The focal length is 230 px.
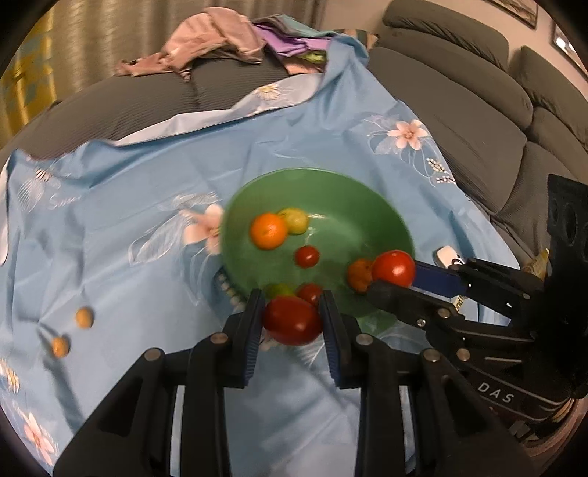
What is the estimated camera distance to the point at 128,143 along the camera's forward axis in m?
0.34

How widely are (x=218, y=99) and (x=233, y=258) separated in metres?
0.44

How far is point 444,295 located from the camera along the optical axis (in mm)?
124

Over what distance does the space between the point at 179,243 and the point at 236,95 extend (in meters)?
0.42

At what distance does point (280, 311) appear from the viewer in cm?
10.5

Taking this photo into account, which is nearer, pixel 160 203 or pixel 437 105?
pixel 160 203

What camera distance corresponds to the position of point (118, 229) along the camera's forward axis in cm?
26.5

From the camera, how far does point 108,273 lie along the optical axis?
20.5 centimetres

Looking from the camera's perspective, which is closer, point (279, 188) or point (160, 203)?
point (279, 188)

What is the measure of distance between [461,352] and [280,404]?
162mm

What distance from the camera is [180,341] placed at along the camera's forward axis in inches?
7.91

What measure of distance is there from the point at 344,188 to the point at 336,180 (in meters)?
0.01

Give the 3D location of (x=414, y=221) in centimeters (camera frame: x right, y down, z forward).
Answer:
(22.1, -3.3, 37.4)

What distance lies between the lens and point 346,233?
0.31 meters

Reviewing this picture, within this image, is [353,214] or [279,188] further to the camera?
[353,214]

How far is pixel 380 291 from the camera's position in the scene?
117mm

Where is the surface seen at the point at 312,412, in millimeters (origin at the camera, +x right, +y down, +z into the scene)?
(16, 149, 151)

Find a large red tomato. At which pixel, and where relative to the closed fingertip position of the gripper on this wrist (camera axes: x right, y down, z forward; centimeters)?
(292,321), offset (-0.1, 0.4, -2.9)
